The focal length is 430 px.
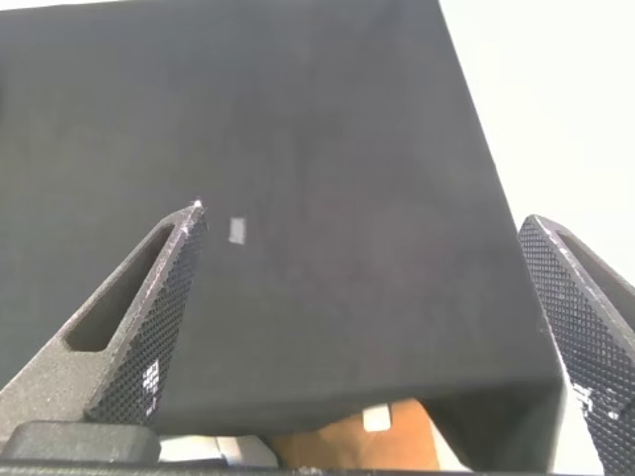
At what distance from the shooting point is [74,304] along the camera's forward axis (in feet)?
1.41

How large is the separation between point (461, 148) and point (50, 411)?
1.589ft

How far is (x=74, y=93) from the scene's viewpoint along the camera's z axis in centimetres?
56.5

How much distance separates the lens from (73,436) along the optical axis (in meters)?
0.07

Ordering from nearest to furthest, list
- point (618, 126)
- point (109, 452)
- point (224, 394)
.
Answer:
point (109, 452)
point (224, 394)
point (618, 126)

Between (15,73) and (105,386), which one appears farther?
(15,73)

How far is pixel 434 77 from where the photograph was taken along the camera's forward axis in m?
0.54

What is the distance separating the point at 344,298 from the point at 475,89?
317 millimetres

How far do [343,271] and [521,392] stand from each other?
195 mm

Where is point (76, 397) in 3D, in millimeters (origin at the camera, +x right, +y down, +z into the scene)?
(-41, 27, 74)

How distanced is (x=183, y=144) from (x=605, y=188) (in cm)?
47.1

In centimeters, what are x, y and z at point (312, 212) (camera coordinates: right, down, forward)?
(-0.5, -2.7, 46.1)

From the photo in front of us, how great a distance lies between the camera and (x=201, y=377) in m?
0.39

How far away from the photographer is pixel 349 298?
1.362ft

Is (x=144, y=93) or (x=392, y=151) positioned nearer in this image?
(x=392, y=151)

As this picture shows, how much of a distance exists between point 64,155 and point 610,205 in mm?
615

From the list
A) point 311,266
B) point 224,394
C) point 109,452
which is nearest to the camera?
point 109,452

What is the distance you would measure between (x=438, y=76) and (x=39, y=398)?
1.843 feet

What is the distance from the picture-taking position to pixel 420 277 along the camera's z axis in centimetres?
42.0

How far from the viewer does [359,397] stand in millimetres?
375

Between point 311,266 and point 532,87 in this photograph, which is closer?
point 311,266

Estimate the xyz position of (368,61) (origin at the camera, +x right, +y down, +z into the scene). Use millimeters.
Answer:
(67, -232, 563)

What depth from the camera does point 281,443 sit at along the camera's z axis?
40.2 centimetres
